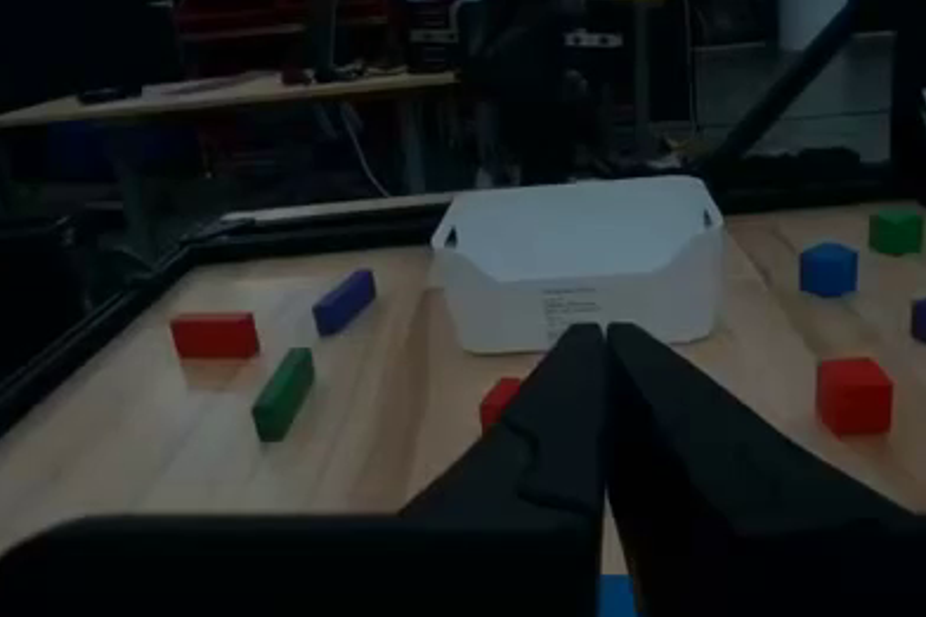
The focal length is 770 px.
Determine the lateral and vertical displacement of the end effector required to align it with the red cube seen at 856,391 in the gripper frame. right by 152 mm; down by 159 mm
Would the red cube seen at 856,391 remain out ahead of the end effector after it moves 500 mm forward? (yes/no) no
